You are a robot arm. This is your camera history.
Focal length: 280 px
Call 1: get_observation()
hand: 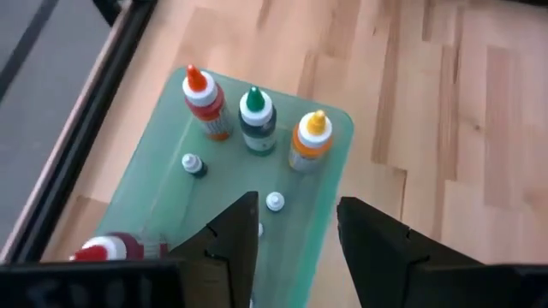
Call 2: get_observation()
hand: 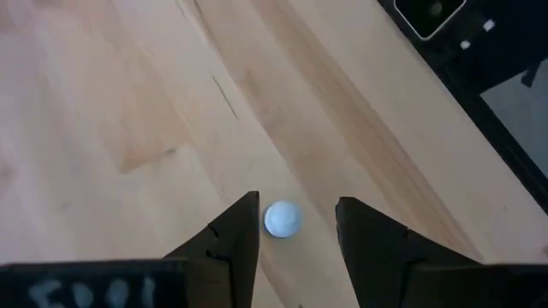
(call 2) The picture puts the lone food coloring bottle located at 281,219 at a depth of 5.1 in.
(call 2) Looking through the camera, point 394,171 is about 7.4 in away.
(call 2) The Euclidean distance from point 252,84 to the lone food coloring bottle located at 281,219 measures 4.0 in.
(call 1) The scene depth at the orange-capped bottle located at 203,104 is 9.4 in.
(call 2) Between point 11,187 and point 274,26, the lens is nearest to point 11,187.
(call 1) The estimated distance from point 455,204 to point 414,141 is 3.2 in.
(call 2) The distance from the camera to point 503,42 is 7.8 in.
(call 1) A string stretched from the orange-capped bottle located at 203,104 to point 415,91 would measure 10.2 in.
